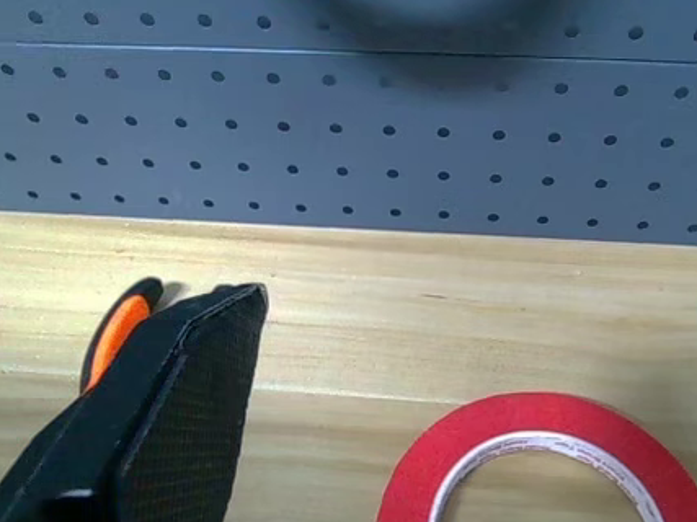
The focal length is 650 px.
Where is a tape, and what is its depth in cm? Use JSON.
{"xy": [497, 426], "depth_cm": 23.9}
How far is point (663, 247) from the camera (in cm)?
30.8
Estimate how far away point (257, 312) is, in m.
0.097
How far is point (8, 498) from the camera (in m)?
0.056
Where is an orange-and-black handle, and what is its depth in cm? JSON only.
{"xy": [137, 300], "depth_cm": 28.1}
